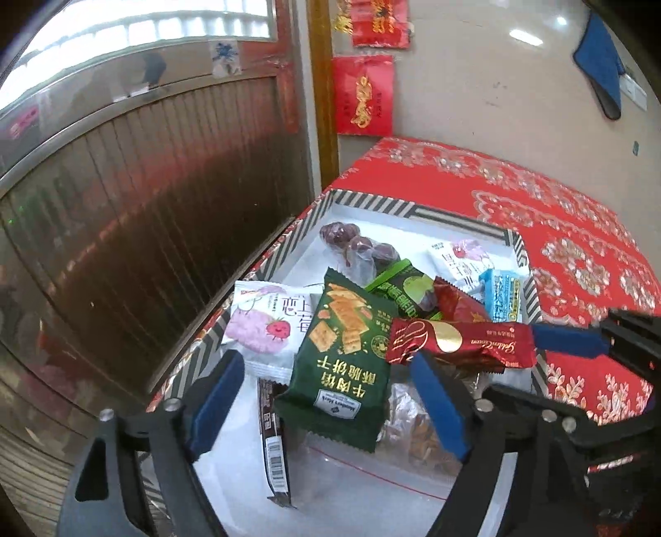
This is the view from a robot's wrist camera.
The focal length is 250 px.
camera-to-spot at pixel [141, 353] minus camera-to-spot at pixel [491, 337]?
A) 225 millimeters B) 356 millimeters C) 142 millimeters D) 90 millimeters
A
Is the spot at pixel [364, 467] nearer the camera than the spot at pixel [432, 100], or is it the reverse?
A) the spot at pixel [432, 100] B) the spot at pixel [364, 467]
B
Which one's further back, the spot at pixel [344, 406] or the spot at pixel [497, 233]?
A) the spot at pixel [344, 406] B) the spot at pixel [497, 233]
B
Any idea how far the spot at pixel [497, 233] is from the spot at pixel [277, 352]?
A) 112 millimeters B) 535 millimeters C) 245 millimeters D) 1168 millimeters
C
is the camera less than 180 millimeters away from the spot at pixel [277, 352]
A) Yes B) No
A
How far is the spot at pixel [364, 467] from the spot at pixel [491, 337]?
A) 70 millimeters B) 104 millimeters
B
